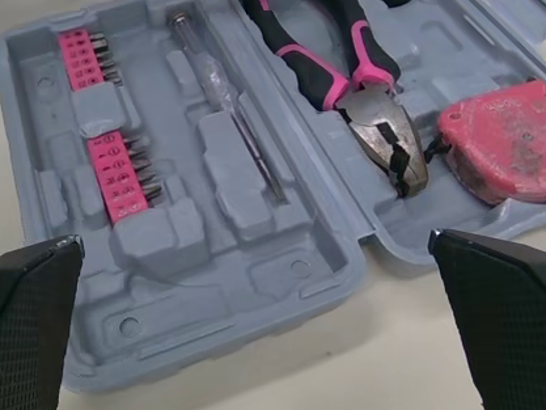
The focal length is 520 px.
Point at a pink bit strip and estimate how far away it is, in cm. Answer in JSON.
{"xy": [117, 176], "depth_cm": 21.8}
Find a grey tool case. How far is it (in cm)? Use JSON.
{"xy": [221, 267], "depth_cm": 20.1}
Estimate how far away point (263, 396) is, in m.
0.182
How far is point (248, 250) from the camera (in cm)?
20.4
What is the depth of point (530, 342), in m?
0.070
